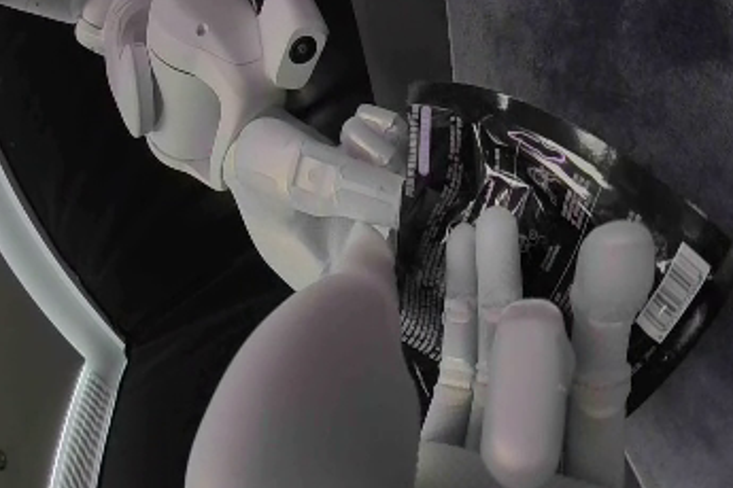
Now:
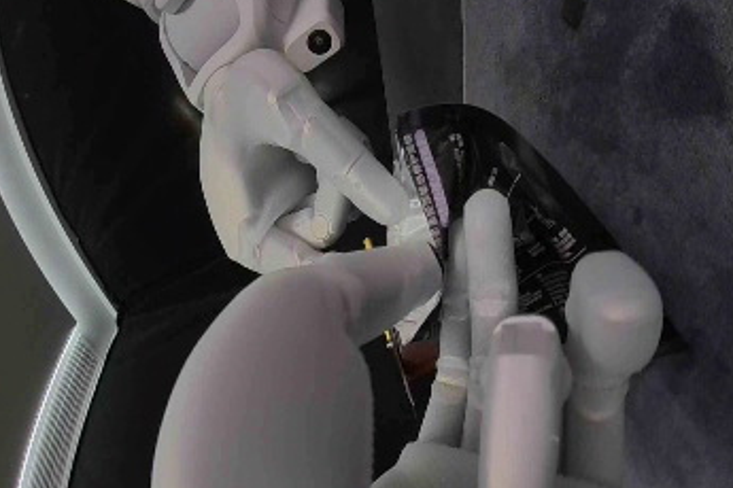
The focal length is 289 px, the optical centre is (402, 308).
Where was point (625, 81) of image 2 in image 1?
[623, 34]
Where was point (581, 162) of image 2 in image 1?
[583, 124]
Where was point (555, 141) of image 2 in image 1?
[554, 105]
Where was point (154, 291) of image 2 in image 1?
[159, 317]
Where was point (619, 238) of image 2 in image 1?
[630, 199]
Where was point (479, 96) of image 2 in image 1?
[469, 71]
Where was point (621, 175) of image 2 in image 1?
[627, 132]
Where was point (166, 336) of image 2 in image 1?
[176, 359]
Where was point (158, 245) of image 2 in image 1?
[159, 270]
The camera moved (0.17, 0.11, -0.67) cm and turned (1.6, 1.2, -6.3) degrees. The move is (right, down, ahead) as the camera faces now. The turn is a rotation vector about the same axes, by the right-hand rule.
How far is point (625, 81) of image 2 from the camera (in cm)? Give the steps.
In image 1: (623, 34)
Lens distortion: too large to triangulate
Estimated depth ≈ 8.6 cm
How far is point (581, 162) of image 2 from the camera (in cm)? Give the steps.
In image 1: (583, 124)
Lens distortion: too large to triangulate
Estimated depth ≈ 12.9 cm
